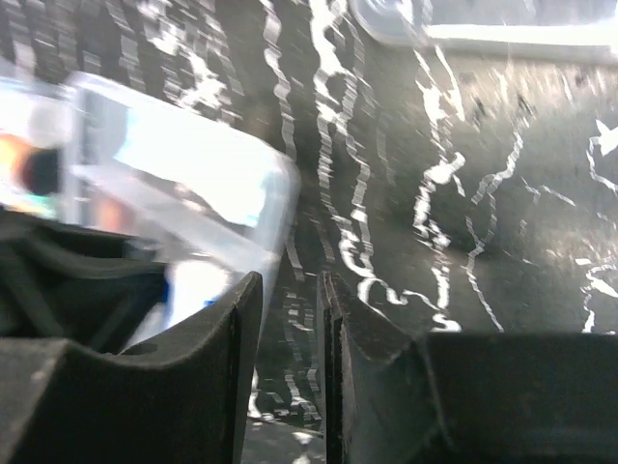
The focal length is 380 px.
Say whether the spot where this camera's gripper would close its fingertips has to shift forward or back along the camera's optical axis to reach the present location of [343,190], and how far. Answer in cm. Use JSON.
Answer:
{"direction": "forward", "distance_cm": 10.0}

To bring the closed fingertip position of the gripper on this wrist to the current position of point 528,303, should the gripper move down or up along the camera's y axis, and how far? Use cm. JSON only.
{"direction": "down", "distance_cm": 2.1}

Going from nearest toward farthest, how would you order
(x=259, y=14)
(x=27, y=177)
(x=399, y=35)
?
1. (x=399, y=35)
2. (x=259, y=14)
3. (x=27, y=177)

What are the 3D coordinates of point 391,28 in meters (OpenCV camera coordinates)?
(0.046, -0.117, 0.214)

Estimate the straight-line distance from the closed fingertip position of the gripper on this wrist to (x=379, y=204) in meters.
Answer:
0.111

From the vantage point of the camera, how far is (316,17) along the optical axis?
232 millimetres

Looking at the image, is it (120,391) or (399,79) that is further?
(399,79)

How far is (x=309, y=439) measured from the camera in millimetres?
312

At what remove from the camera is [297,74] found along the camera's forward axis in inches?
9.67

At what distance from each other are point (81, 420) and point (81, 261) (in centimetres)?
14.3

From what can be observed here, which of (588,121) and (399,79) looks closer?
(588,121)

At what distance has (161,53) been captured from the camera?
29.2 centimetres

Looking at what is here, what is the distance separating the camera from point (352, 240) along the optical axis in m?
0.253

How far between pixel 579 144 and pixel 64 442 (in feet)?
0.748

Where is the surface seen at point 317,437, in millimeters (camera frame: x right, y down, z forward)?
(6, 164, 307)

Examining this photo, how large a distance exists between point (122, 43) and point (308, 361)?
297 millimetres

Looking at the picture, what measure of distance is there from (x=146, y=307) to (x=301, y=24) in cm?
19.4

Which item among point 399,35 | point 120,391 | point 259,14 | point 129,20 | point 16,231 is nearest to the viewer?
point 120,391

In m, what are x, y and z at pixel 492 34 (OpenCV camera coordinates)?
(0.094, -0.103, 0.193)

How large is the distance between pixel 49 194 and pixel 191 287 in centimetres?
25.4

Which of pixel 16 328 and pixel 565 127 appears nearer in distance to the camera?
pixel 16 328

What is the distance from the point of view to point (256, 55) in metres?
0.256

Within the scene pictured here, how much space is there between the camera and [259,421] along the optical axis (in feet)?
1.092

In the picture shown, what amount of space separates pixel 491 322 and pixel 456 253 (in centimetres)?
4.6

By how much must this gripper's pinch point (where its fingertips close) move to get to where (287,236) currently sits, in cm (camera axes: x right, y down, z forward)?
(-0.8, -1.6, 12.7)

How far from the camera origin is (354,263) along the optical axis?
0.256 metres

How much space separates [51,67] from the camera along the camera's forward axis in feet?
1.162
